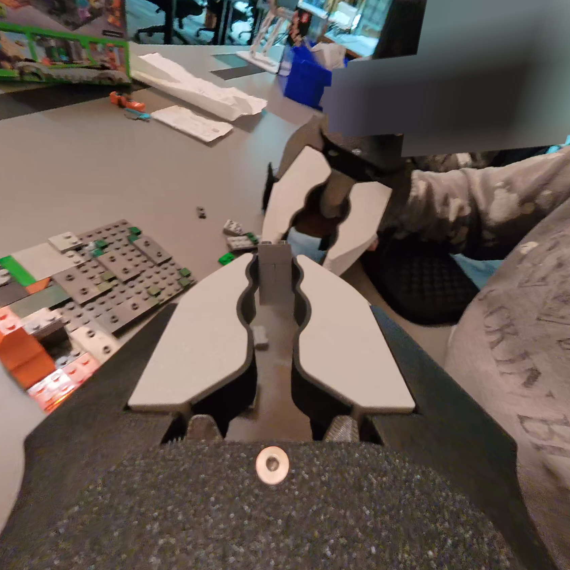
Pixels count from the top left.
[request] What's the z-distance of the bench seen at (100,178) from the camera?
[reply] 0.280 m
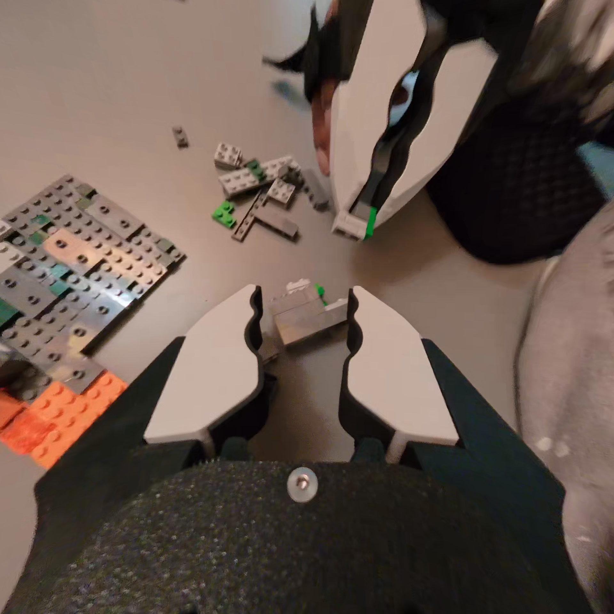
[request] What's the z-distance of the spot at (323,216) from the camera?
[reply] 0.205 m
